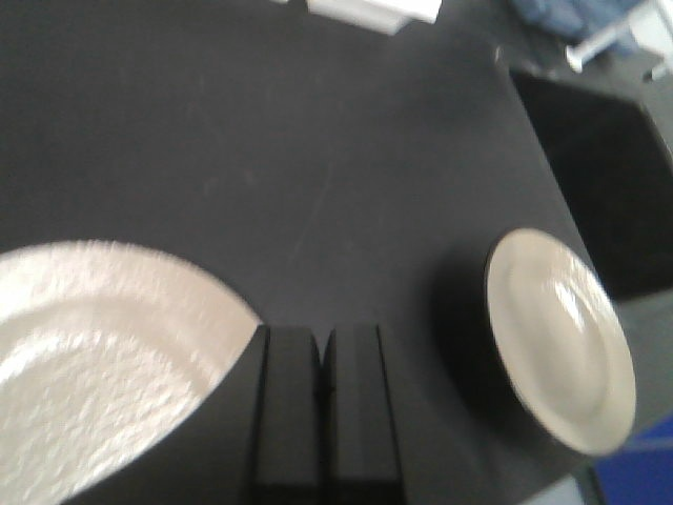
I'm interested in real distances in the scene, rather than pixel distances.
The vector from point (324, 413) to point (508, 88) has a length of 76.0 centimetres.
Relative to the camera, point (337, 81) sits at a depth of 56.3 centimetres.
The distance from point (544, 170) to point (519, 355) is 33.7 centimetres.
The distance from point (53, 64) to point (436, 221) is 37.4 centimetres.
